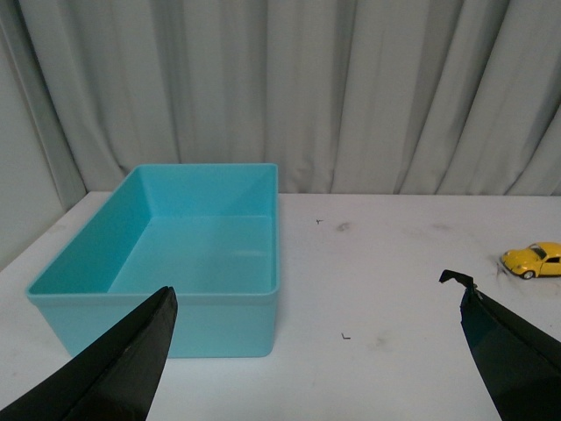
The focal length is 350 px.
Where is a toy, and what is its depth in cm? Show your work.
Location: (538, 259)
Opposite edges: (530, 246), (533, 276)
Size in the image = √((533 − 530)² + (276 − 246)²) = 30 px
Physical size ≈ 4.3 cm
Distance = focal length × physical size / size in the image = 350 × 4.3 / 30 = 50.2 cm
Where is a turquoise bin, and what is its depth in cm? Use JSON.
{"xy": [205, 252], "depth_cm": 54.4}
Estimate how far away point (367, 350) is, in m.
0.391
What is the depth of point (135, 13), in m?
0.510
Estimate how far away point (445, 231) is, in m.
0.617
